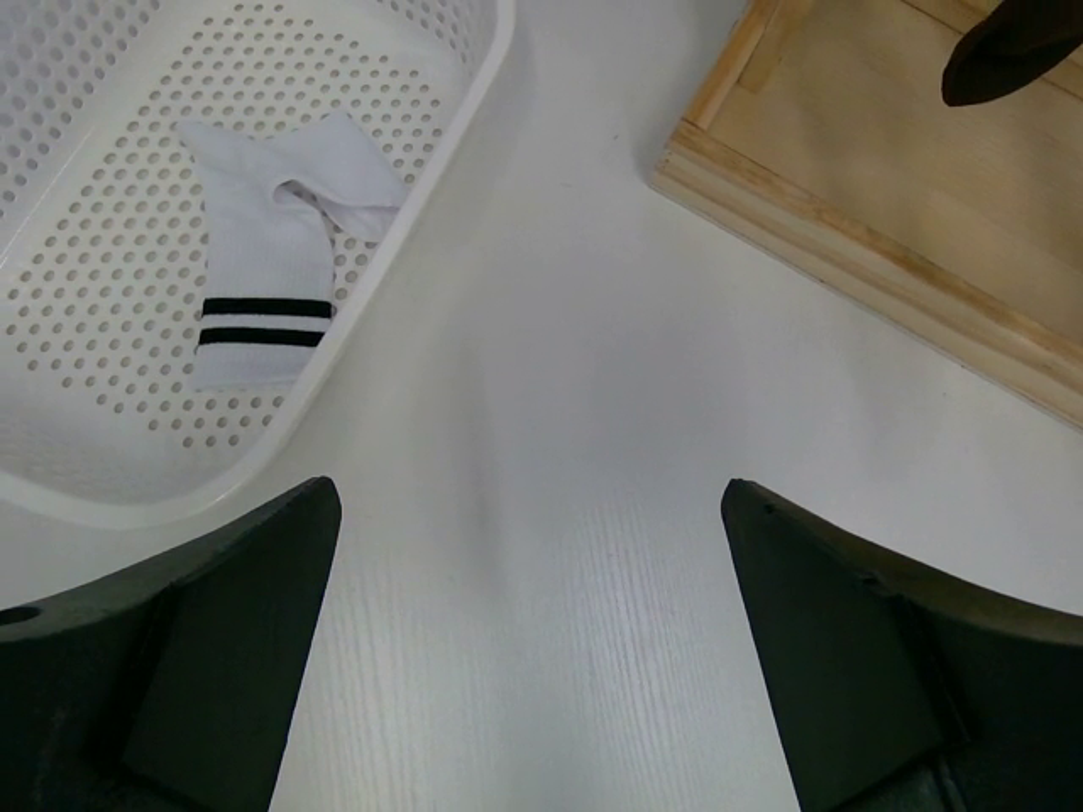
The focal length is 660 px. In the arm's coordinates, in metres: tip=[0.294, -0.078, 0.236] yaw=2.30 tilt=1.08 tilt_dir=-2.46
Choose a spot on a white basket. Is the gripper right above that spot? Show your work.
White basket: pixel (110, 444)
Going straight down, the gripper lands at: (501, 533)
Offset right in the image ≈ -0.213 m
Offset up in the image ≈ 0.043 m
Image right, in the arm's axes = (cos(yaw), sin(yaw)) = (cos(2.30), sin(2.30)) = (-0.666, 0.746)
Image up, in the arm's axes = (-sin(yaw), cos(yaw)) = (-0.746, -0.666)
Move = offset right × image right + offset up × image up = -0.213 × (-0.666, 0.746) + 0.043 × (-0.746, -0.666) = (0.110, -0.188) m
Goal = tip + move = (0.294, -0.078) + (0.110, -0.188) = (0.404, -0.266) m
Distance to move = √(0.110² + (-0.188)²) = 0.218 m
Lined up (within 0.02 m)? 0.218 ≥ 0.02, so no
